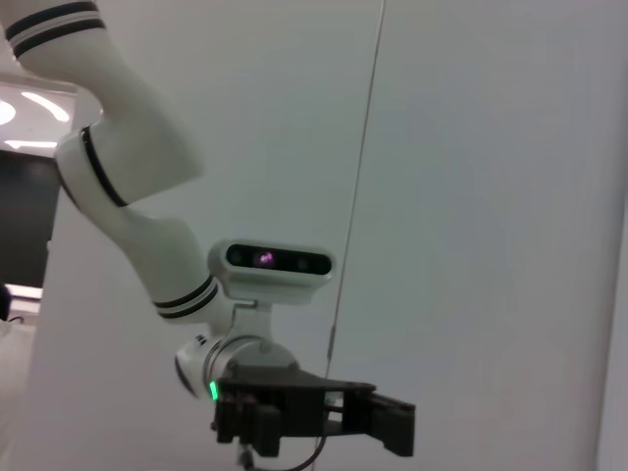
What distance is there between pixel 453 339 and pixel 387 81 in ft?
1.164

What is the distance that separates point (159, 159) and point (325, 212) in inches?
13.75

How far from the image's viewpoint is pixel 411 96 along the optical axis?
2.601ft

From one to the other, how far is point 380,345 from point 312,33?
42.0cm

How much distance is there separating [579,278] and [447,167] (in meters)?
0.237

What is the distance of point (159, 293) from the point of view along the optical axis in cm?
52.7

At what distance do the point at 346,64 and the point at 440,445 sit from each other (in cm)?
52.1

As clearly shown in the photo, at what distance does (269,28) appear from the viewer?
0.776 metres

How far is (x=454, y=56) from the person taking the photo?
798mm

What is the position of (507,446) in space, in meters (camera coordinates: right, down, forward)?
(0.252, 0.283, 0.807)

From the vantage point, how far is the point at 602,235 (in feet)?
2.699

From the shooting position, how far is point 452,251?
801mm

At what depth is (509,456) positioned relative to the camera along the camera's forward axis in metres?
0.807

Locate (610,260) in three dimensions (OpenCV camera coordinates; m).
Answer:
(0.398, 0.032, 0.823)

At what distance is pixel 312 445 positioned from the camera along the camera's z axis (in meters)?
0.776

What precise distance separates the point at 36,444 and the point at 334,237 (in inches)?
17.77

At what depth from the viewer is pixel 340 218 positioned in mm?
785

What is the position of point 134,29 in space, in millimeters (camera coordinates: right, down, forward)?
(-237, -265, 766)
